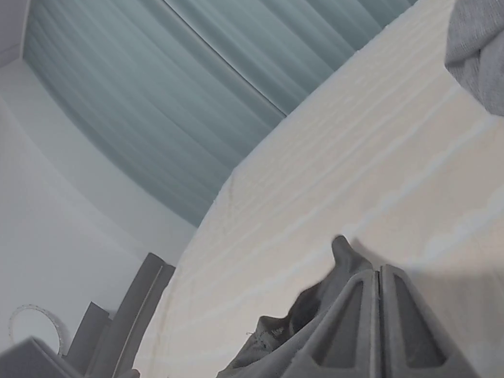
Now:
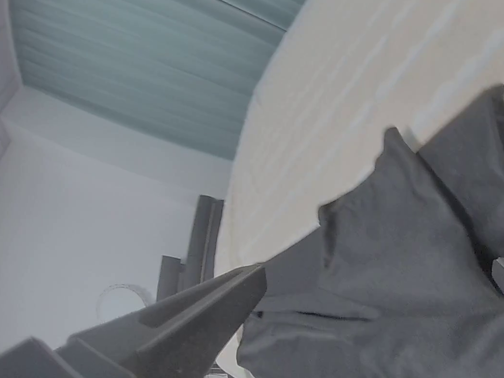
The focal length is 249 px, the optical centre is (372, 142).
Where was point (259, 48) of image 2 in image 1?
[254, 125]
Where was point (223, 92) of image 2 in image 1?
[205, 157]
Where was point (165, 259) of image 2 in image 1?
[93, 307]
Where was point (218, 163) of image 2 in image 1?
[180, 225]
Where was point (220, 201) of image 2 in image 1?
[170, 267]
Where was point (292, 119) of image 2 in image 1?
[246, 271]
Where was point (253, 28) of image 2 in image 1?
[253, 103]
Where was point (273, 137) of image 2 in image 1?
[223, 271]
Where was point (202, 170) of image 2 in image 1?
[162, 227]
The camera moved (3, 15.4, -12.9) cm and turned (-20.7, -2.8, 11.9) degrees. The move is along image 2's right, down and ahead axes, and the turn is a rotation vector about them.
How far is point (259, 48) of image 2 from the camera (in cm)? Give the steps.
Match in image 1: (254, 125)
Lens distortion: too large to triangulate
Depth ~ 159.6 cm
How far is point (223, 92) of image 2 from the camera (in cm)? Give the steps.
Match in image 1: (205, 157)
Lens distortion: too large to triangulate
Depth ~ 183.8 cm
